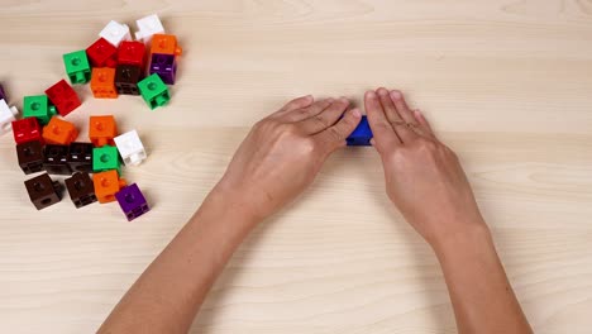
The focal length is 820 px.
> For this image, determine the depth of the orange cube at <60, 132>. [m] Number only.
0.544
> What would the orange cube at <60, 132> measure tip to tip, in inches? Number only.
0.9
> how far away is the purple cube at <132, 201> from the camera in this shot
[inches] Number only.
20.4
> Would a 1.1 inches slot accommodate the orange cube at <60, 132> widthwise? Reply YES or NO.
YES.
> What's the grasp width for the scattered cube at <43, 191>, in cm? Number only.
2.2
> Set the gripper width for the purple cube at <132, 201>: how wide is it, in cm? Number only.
2.0
